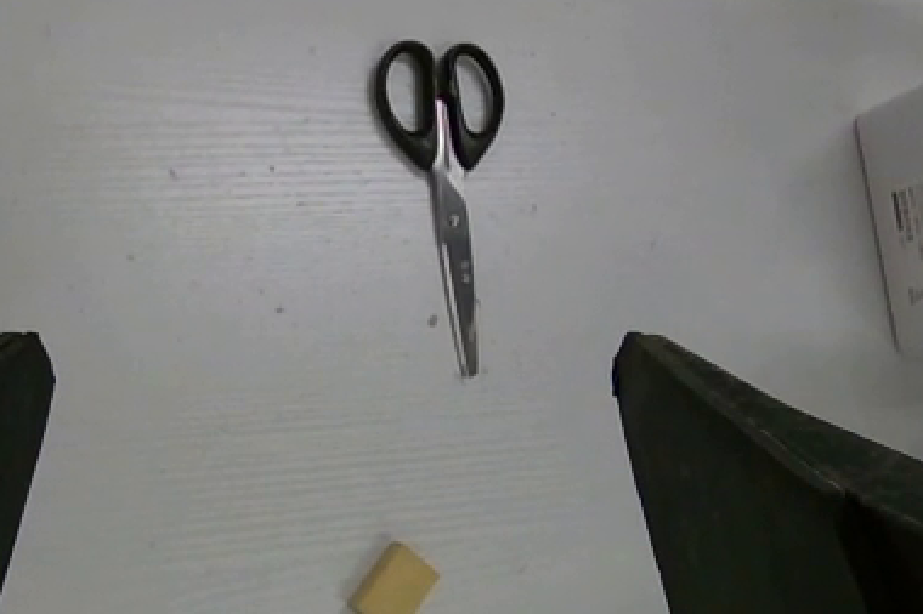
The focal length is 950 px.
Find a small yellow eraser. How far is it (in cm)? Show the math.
Location: (399, 586)
Edges: (369, 572), (418, 607)
Size in pixels = √((418 - 369)² + (607 - 572)²) = 60 px
Physical size ≈ 2.5 cm
Depth = focal length · physical size / size in pixels = 950 · 2.5 / 60 = 39.6 cm
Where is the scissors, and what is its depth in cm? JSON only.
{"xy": [448, 226], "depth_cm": 43.8}
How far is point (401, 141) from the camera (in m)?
0.438
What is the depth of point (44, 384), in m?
0.150
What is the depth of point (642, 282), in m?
0.470
